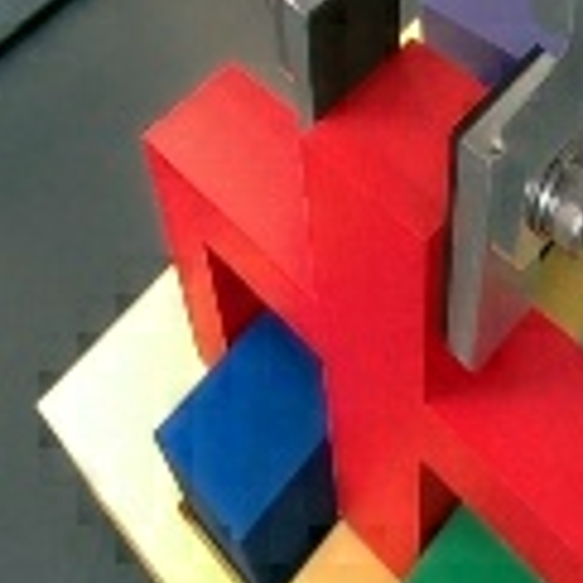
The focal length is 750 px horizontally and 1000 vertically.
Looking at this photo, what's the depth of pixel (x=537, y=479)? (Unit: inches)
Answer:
The camera is 5.4 inches from pixel (x=537, y=479).
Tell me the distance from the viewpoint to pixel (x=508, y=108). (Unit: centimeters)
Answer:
It's about 11.5 centimeters away.
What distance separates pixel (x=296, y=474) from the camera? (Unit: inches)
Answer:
The depth is 7.4 inches.
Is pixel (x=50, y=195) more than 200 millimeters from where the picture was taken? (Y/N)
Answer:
Y
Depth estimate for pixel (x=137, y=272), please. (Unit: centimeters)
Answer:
About 34.8 centimeters from the camera.
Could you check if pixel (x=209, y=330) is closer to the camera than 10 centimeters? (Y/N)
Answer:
N
